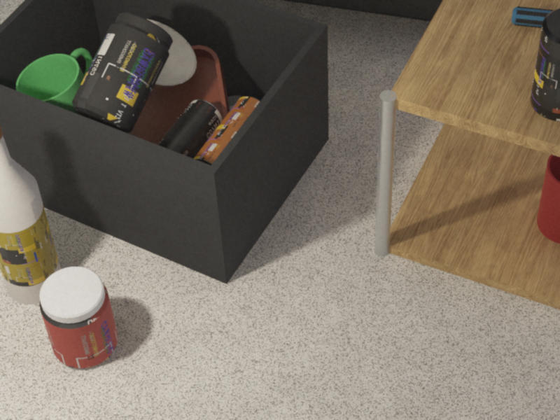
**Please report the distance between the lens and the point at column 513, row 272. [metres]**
1.64 m.

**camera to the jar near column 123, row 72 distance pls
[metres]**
1.59 m.

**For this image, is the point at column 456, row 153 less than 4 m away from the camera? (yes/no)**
Yes.

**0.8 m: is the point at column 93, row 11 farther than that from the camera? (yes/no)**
Yes.

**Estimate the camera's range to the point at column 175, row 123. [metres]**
1.66 m.

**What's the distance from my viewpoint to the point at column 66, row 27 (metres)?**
1.82 m.

